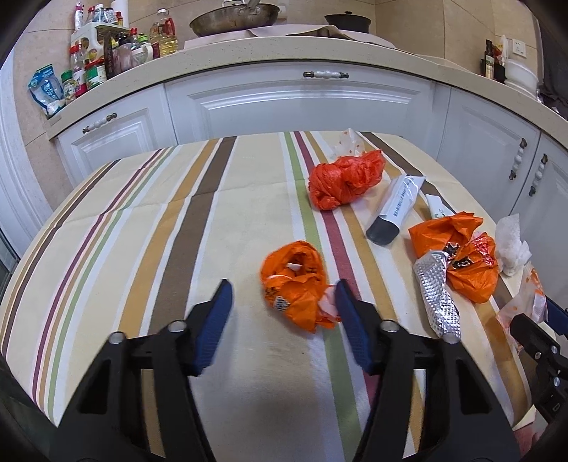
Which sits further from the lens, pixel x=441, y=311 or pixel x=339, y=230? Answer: pixel x=339, y=230
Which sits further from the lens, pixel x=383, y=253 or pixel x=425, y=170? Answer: pixel x=425, y=170
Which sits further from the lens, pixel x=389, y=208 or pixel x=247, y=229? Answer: pixel x=247, y=229
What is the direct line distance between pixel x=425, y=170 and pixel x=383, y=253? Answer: 21.2 cm
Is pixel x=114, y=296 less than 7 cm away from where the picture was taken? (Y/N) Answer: N
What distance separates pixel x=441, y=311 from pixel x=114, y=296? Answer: 26.7 cm
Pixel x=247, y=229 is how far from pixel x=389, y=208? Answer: 13.2 cm
